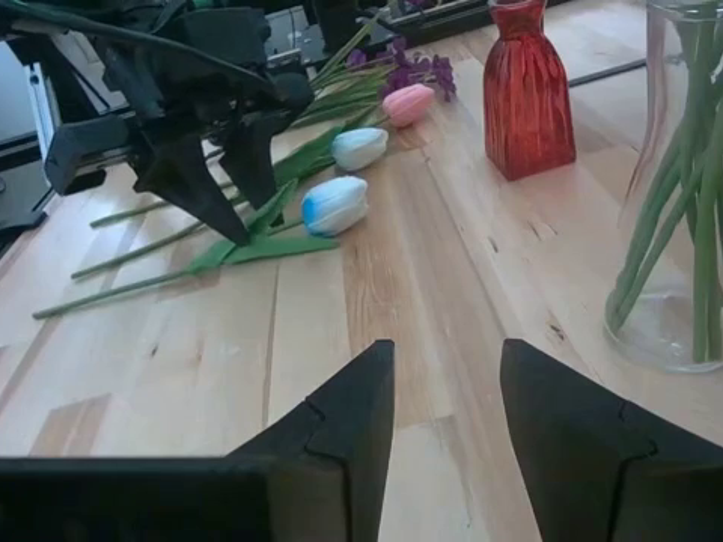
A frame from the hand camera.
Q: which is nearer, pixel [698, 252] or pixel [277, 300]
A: That would be pixel [698, 252].
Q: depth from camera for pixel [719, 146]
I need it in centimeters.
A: The camera is 14.6 cm from pixel [719, 146].
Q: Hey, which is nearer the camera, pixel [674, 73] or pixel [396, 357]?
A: Pixel [674, 73] is closer.
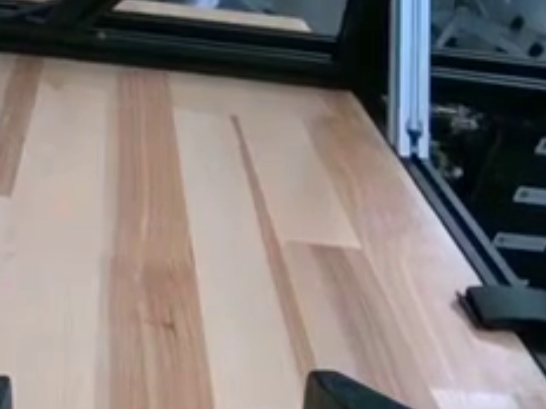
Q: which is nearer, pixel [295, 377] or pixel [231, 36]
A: That would be pixel [295, 377].
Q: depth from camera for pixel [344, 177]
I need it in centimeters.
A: The camera is 48.5 cm from pixel [344, 177].
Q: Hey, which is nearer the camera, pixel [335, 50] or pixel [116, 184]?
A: Pixel [116, 184] is closer.
